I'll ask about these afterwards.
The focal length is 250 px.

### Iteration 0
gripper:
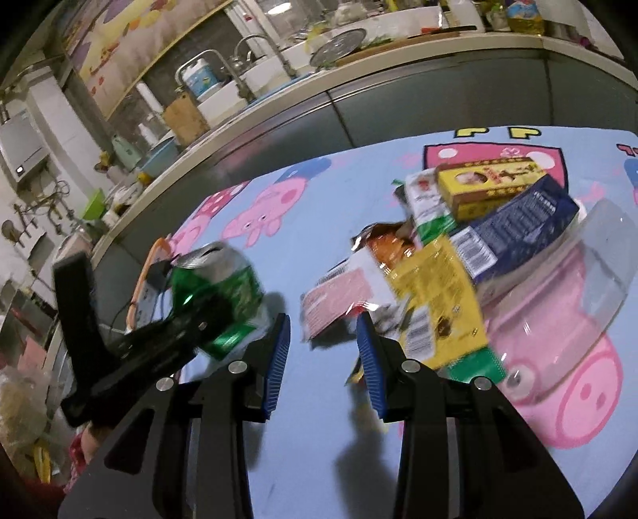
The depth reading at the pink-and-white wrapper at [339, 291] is 19.4 cm.
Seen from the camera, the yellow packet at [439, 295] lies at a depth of 14.2 cm.

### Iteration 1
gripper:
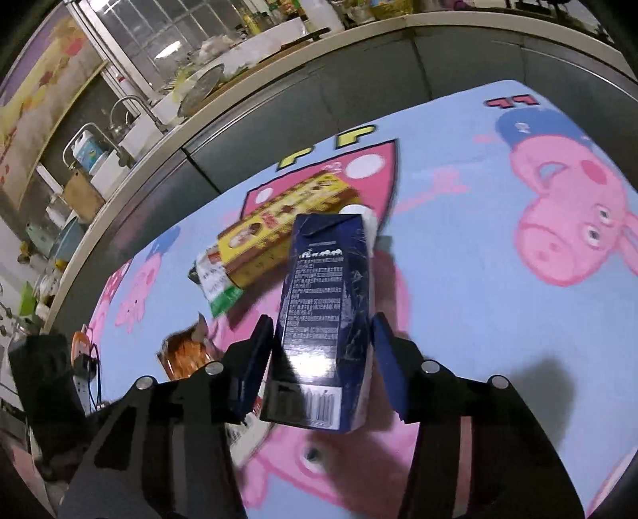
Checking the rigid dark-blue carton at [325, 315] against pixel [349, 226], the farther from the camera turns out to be pixel [349, 226].
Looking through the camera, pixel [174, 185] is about 55.8 cm away.
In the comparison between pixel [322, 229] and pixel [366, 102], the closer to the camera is pixel [322, 229].
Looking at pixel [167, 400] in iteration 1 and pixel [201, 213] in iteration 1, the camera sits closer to pixel [167, 400] in iteration 1.

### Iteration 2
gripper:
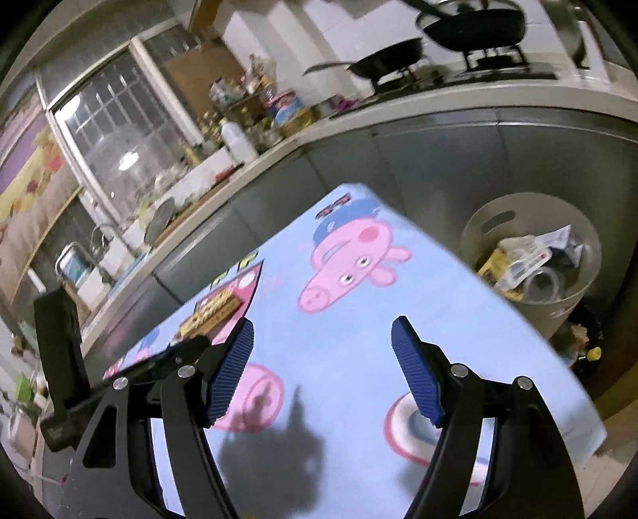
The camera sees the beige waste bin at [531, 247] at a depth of 25.4 cm.

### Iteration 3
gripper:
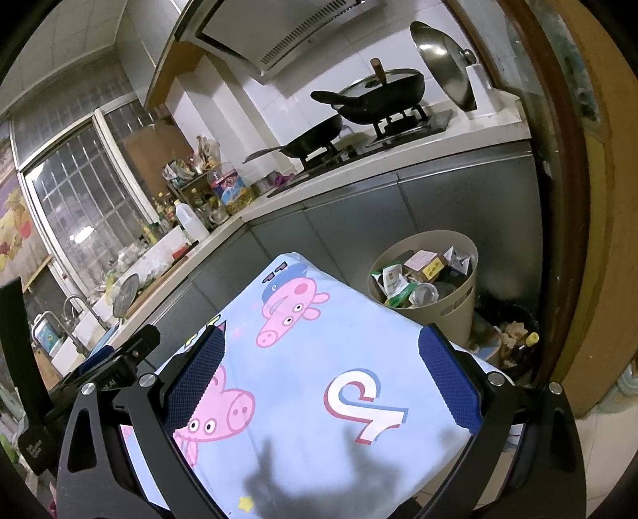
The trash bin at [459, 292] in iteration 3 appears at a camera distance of 32.4 cm.
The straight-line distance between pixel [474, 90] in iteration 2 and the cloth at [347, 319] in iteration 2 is 48.0 cm.
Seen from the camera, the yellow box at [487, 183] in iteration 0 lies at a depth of 17.2 cm.
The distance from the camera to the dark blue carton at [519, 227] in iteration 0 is 12.3 cm.
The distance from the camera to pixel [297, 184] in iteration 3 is 88.0 cm.
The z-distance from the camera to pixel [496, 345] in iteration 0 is 13.5 cm.
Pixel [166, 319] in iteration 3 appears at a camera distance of 81.8 cm.
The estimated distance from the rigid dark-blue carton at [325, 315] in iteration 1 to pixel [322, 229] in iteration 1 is 5.2 cm.
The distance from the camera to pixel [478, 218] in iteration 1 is 15.1 cm.
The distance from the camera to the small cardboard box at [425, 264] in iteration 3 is 40.9 cm.
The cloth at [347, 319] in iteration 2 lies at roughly 27.7 cm from the camera.
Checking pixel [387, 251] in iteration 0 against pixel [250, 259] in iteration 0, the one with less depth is pixel [387, 251] in iteration 0.
